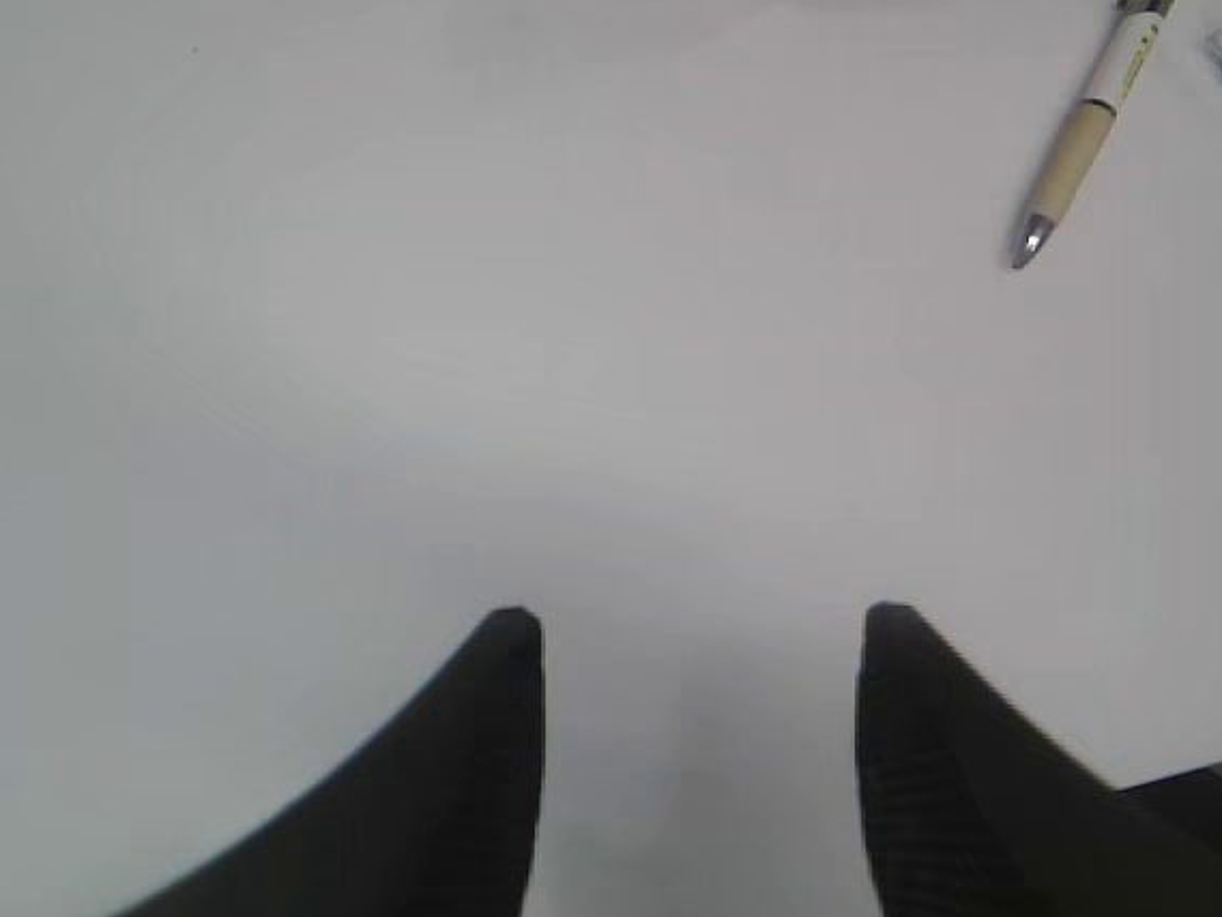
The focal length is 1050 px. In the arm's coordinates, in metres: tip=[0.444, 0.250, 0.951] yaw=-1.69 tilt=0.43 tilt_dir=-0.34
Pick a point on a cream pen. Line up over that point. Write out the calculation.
Cream pen: pixel (1104, 84)
Going straight down, the gripper lands at: (625, 546)
Gap right in the picture ≈ 0.143 m
Gap up in the picture ≈ 0.140 m
Picture right, in the arm's axes = (cos(yaw), sin(yaw)) = (cos(-1.69), sin(-1.69)) = (-0.119, -0.993)
Picture up, in the arm's axes = (-sin(yaw), cos(yaw)) = (0.993, -0.119)
Move = gap right × picture right + gap up × picture up = 0.143 × (-0.119, -0.993) + 0.140 × (0.993, -0.119) = (0.122, -0.159) m
Target = tip + move = (0.444, 0.250) + (0.122, -0.159) = (0.566, 0.091) m
Length of the move = √(0.122² + (-0.159)²) = 0.200 m
Already lined up (within 0.02 m)? 0.200 ≥ 0.02, so no
